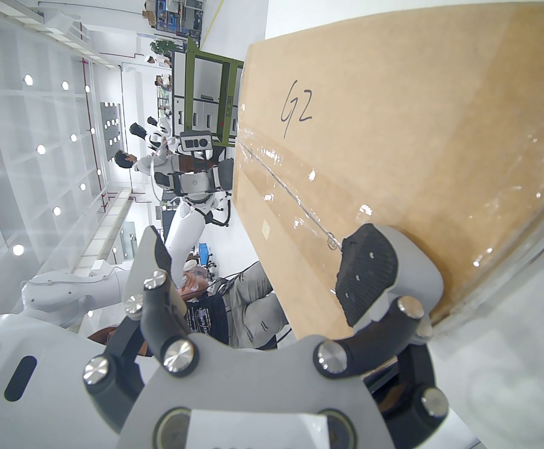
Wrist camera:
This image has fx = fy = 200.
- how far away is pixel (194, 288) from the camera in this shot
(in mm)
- Roughly 1039mm.
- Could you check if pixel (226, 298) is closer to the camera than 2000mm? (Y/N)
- Y.
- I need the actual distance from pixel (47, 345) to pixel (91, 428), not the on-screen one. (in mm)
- Roughly 163mm.
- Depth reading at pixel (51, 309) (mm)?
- Roughly 416mm.
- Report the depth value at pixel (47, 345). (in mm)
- Roughly 319mm.
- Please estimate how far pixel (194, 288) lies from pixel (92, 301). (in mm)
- Roughly 588mm.
